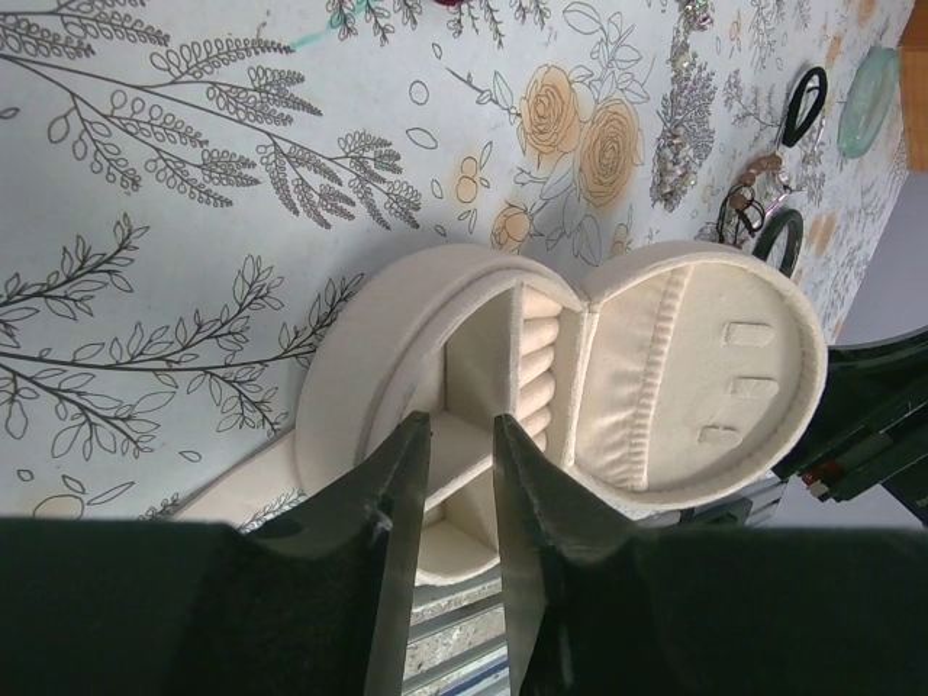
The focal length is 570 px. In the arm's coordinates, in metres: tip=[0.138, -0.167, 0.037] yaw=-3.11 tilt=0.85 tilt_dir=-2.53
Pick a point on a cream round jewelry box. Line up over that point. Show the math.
Cream round jewelry box: at (664, 380)
Spot straight below the gripper: (378, 382)
Error right in the image ≈ 0.092 m
Error up in the image ≈ -0.016 m
Image right, in the arm's axes = (cos(yaw), sin(yaw)) = (cos(-3.11), sin(-3.11)) = (-1.000, -0.032)
Image up, in the arm's axes = (-sin(yaw), cos(yaw)) = (0.032, -1.000)
Move = error right · image right + error up · image up = 0.092 · (-1.000, -0.032) + (-0.016) · (0.032, -1.000) = (-0.093, 0.013) m
Target = tip + move = (0.138, -0.167) + (-0.093, 0.013) = (0.045, -0.154) m
Distance to move = √((-0.093)² + 0.013²) = 0.094 m
Lined up before moving (within 0.02 m)? 0.094 ≥ 0.02, so no
